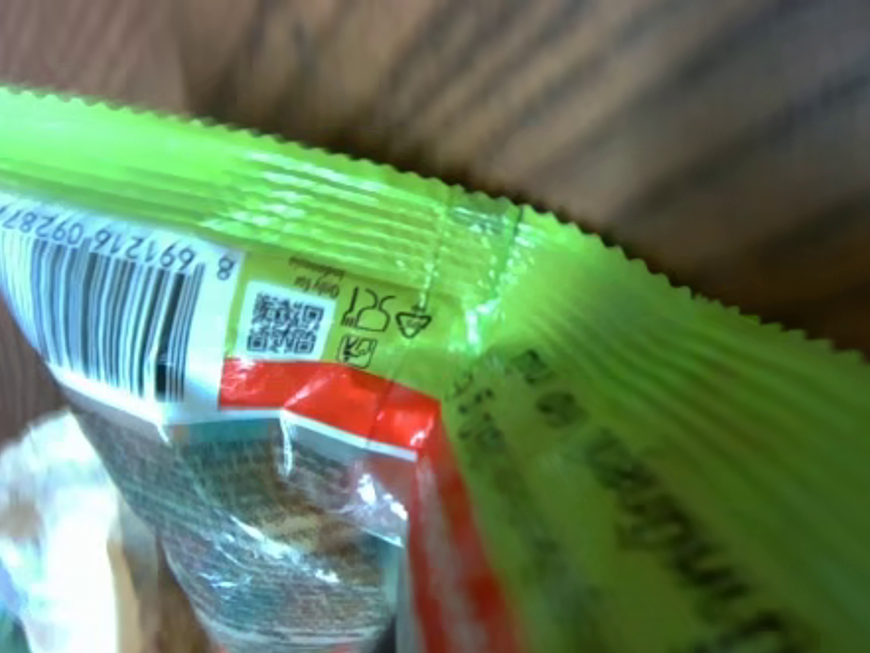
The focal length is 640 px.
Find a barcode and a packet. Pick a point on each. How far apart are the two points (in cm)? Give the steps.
Barcode: at (103, 306), depth: about 7.8 cm
Packet: at (433, 440), depth: about 8.0 cm
Offset in the image plane: about 4.3 cm
Depth offset = 8.0 - 7.8 = 0.2 cm
Total distance = sqrt(offset in the image plane^2 + depth offset^2) = sqrt(4.3^2 + 0.2^2) = 4.3 cm
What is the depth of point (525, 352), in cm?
7.7
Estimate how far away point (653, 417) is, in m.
0.065
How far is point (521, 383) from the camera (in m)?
0.075
